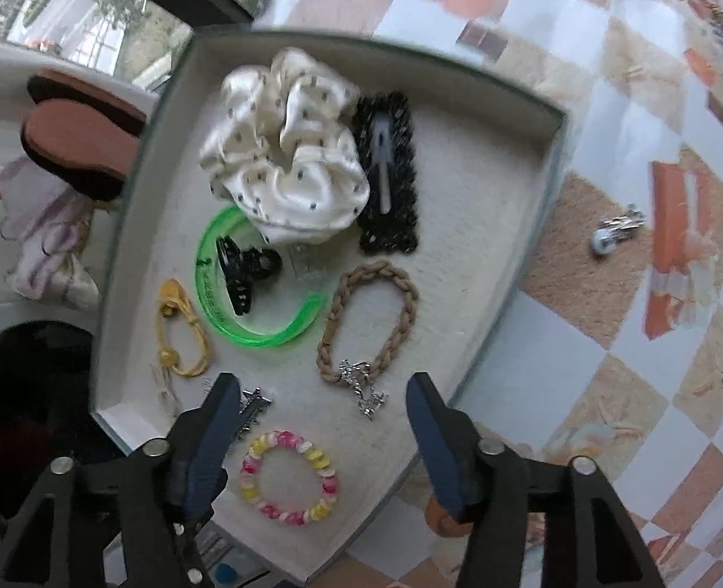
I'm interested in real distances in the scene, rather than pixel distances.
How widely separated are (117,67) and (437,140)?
2.674 meters

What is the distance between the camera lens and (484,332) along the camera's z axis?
129mm

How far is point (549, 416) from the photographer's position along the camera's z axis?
0.150 m

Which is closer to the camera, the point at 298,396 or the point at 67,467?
the point at 67,467

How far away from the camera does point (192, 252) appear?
19.3 cm

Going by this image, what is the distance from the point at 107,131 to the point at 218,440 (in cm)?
47.2

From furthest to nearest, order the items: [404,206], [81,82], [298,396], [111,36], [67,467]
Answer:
1. [111,36]
2. [81,82]
3. [298,396]
4. [404,206]
5. [67,467]

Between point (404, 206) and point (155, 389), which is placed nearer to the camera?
point (404, 206)

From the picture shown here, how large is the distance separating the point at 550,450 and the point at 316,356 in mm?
140

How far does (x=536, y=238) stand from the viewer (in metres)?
0.117

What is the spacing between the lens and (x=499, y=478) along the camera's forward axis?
6.6 cm

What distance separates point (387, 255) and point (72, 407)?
116.5 centimetres

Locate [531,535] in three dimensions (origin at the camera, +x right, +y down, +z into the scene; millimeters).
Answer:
(111, 147, 152)

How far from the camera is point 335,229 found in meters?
0.135

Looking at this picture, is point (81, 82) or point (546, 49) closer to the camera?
point (546, 49)

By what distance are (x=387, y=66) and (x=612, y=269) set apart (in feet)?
0.484

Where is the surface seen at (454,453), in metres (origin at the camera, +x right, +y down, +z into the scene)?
(0.024, 0.039, 0.076)

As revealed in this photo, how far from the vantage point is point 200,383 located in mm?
198

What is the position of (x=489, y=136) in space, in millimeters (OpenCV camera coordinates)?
(64, -76, 146)

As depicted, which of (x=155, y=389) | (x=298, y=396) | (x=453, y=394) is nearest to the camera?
(x=453, y=394)

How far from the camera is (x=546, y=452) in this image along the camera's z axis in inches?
5.93

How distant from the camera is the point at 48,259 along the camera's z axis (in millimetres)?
341

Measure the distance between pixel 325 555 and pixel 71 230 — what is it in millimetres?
539
